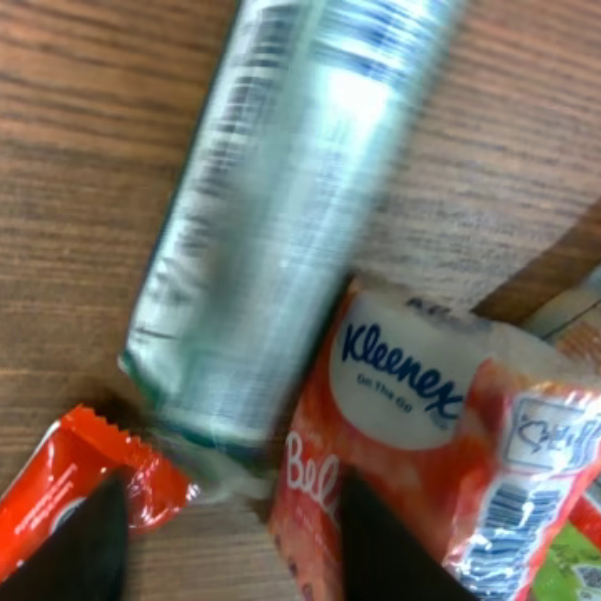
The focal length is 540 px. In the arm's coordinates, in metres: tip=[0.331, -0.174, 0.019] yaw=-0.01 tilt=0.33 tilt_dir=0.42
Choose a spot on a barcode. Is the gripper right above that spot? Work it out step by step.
Barcode: pixel (523, 510)
Going straight down, the gripper lands at: (218, 463)
Error right in the picture: about 0.044 m
Error up in the picture: about 0.002 m
Picture right, in the arm's axes = (cos(yaw), sin(yaw)) = (cos(-0.01), sin(-0.01)) = (1.000, -0.010)
Picture up, in the arm's axes = (-sin(yaw), cos(yaw)) = (0.010, 1.000)
Move = error right * picture right + error up * picture up = 0.044 * (1.000, -0.010) + 0.002 * (0.010, 1.000) = (0.044, 0.002) m
New position = tip + move = (0.331, -0.174) + (0.044, 0.002) = (0.375, -0.172) m
Distance to move = sqrt(0.044^2 + 0.002^2) = 0.044 m
Lined up (within 0.02 m)? 0.044 >= 0.02, so no
